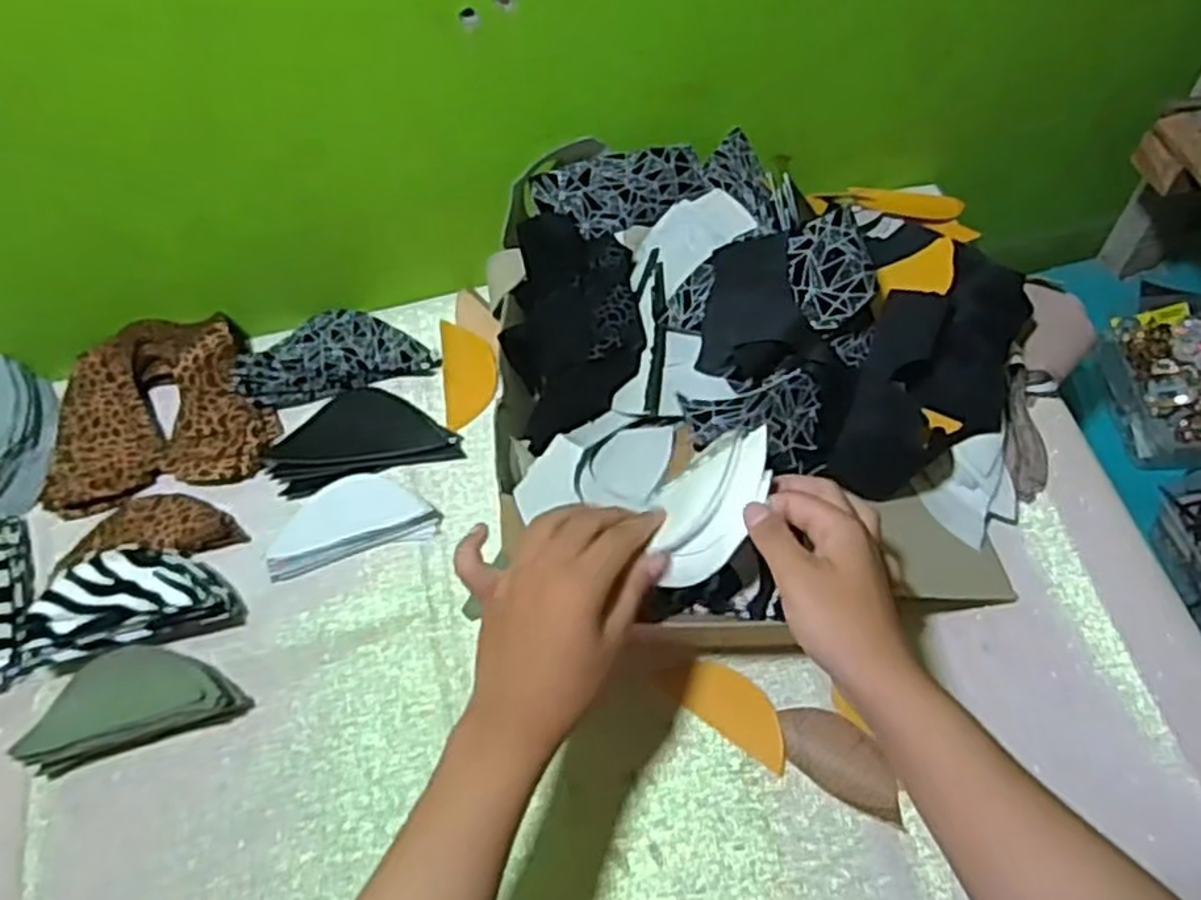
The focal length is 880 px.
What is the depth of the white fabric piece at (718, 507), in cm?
49.5
